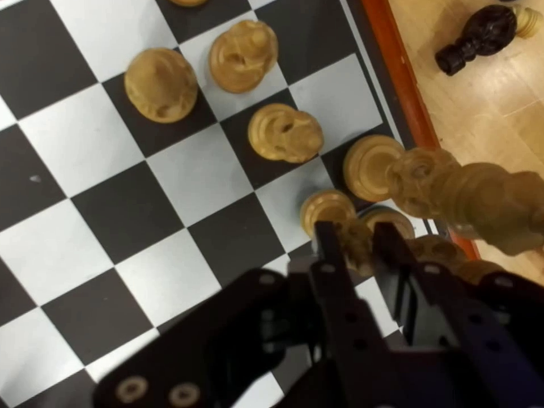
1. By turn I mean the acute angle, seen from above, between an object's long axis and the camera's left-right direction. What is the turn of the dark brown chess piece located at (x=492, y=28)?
roughly 25°
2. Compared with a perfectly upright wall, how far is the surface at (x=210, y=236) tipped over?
roughly 90°
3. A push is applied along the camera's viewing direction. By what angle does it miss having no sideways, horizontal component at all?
roughly 17°
